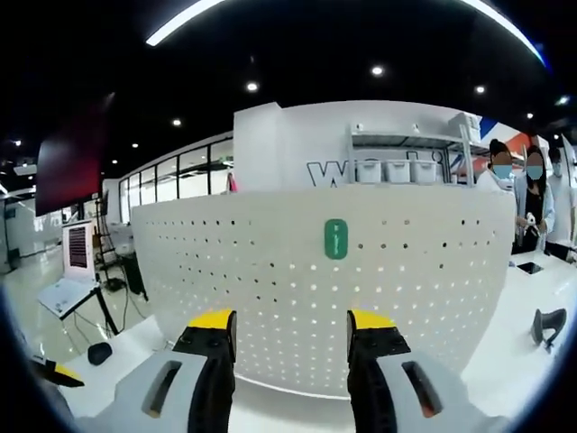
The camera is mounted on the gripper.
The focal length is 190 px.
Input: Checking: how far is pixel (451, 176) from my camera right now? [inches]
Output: It's roughly 75.6 in from the lens.
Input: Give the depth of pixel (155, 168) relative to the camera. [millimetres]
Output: 4142 mm from the camera.
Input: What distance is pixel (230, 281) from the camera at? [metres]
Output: About 0.254 m from the camera.
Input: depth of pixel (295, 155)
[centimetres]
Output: Estimated at 258.9 cm.
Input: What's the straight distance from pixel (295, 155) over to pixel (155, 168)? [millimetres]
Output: I get 4165 mm.
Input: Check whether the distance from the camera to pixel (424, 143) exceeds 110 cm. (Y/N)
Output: Y
